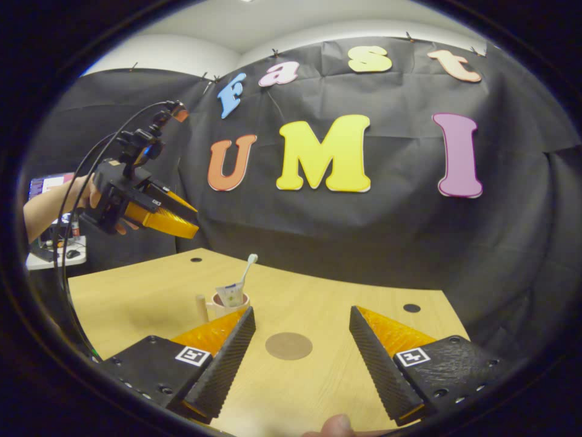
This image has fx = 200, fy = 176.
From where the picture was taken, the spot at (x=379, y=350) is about 71 millimetres away.
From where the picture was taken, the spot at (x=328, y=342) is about 318 millimetres away.
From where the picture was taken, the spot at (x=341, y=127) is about 587 millimetres away.
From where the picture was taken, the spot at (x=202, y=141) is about 1024 millimetres away.
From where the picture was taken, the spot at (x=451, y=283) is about 432 millimetres away.
